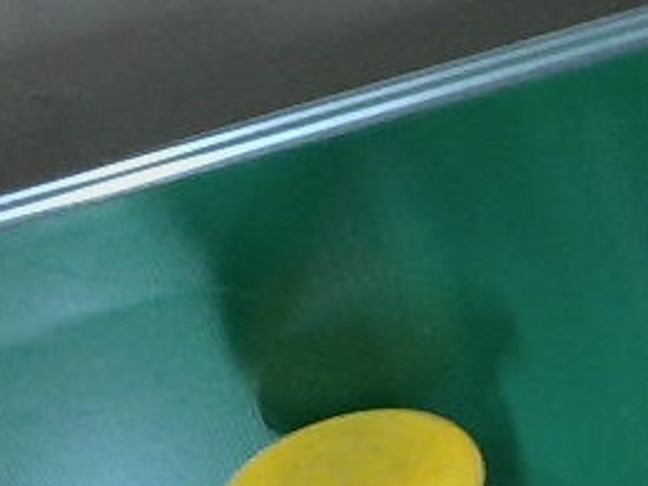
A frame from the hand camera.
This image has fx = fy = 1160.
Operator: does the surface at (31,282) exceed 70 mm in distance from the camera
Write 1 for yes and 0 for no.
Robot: 1
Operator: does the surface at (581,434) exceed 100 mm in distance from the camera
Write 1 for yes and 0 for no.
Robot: 1
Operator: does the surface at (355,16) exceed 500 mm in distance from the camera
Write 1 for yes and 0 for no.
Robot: 0
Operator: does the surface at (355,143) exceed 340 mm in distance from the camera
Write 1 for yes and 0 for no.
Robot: 0
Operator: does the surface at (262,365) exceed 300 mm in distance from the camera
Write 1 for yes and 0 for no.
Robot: 0
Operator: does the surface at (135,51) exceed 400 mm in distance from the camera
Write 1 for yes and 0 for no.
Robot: 0
